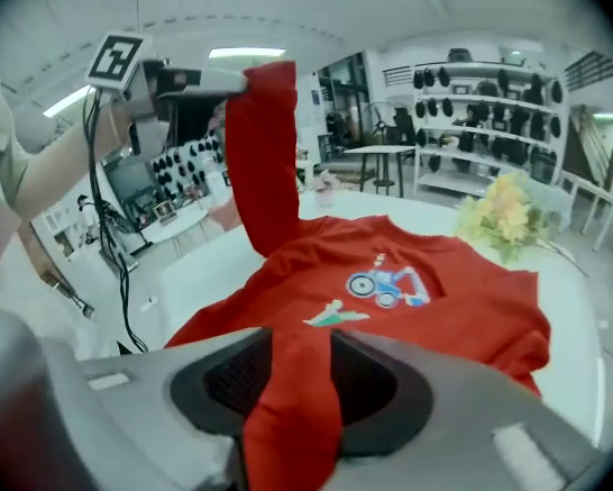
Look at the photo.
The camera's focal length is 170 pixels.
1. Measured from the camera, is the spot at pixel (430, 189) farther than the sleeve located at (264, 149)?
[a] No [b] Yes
[b]
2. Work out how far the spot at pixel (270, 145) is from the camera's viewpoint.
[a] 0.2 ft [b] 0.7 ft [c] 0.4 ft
[b]
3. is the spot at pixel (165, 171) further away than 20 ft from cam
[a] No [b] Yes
[a]
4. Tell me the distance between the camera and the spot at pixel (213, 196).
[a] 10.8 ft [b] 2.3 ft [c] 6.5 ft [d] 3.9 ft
[a]
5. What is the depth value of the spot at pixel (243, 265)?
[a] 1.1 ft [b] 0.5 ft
[a]
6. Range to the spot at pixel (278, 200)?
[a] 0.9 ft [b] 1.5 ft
[a]
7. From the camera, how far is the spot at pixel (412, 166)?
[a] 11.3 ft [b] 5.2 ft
[a]
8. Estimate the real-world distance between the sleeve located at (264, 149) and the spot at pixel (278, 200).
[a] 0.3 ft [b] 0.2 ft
[a]
